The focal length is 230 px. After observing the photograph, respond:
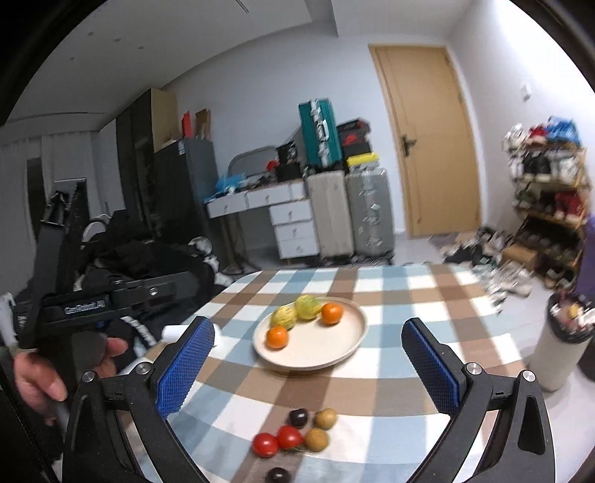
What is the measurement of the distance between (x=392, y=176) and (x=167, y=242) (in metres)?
2.863

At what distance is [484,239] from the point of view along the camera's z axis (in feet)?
6.465

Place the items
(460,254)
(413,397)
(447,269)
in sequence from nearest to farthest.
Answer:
(413,397) < (447,269) < (460,254)

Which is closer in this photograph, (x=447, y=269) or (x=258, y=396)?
(x=258, y=396)

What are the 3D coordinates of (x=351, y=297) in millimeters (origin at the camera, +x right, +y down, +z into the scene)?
(103, 97, 529)

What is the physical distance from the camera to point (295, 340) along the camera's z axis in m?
0.408

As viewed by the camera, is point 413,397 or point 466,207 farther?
point 466,207

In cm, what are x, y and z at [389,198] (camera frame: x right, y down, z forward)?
(73.6, -52.9, 192.7)

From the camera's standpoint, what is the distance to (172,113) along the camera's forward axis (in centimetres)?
240.2

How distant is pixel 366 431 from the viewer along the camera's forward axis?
0.677ft

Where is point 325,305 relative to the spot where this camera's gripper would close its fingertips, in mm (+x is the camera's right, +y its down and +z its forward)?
(32, 59, 309)

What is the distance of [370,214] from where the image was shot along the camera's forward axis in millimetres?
2000

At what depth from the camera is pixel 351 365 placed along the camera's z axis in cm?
32.5

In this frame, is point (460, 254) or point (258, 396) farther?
point (460, 254)

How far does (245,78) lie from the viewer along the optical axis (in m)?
2.246

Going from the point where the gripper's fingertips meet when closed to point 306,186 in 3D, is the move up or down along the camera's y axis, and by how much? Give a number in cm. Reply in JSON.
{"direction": "up", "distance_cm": 68.4}

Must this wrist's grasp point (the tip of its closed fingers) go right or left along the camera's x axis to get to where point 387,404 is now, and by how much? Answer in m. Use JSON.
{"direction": "right", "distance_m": 0.102}

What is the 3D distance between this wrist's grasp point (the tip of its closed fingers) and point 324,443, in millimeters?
177

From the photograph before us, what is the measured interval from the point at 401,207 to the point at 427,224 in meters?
0.439

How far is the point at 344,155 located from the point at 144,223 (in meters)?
2.642

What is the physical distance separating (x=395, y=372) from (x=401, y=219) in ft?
8.668

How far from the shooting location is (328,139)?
1909mm

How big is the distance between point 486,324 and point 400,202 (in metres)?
2.525

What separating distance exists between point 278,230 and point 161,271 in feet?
4.898

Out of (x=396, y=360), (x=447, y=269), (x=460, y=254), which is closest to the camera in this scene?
(x=396, y=360)

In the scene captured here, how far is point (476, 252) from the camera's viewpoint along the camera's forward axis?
1.684 m

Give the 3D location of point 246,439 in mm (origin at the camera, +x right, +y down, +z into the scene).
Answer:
(-79, 233, 213)
